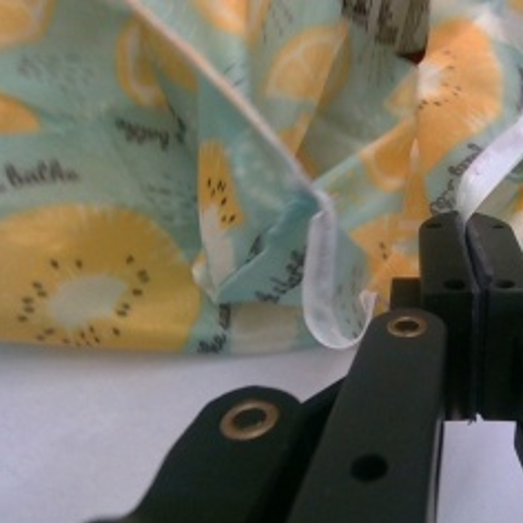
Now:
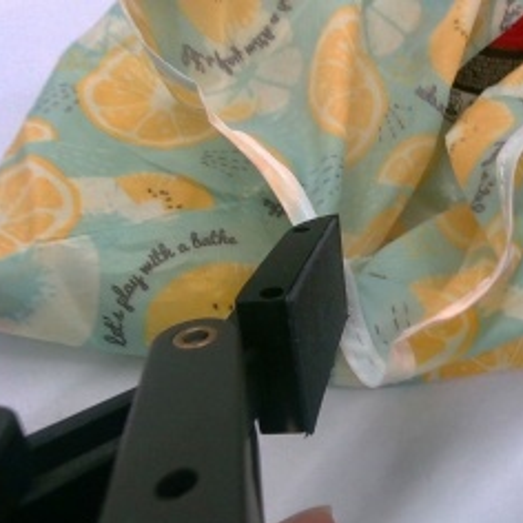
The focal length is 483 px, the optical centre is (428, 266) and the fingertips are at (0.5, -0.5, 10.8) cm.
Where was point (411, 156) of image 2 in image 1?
[307, 59]
